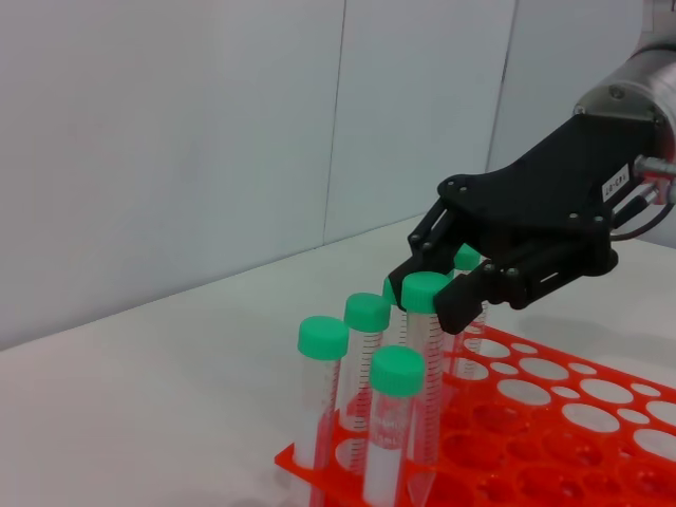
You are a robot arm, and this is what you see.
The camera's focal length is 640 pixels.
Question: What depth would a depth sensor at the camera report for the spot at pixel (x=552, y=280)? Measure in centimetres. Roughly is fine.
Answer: Around 29 centimetres

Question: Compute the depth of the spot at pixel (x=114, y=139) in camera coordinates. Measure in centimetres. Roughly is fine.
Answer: Around 48 centimetres

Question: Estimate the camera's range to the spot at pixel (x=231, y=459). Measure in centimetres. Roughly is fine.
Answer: Around 37 centimetres

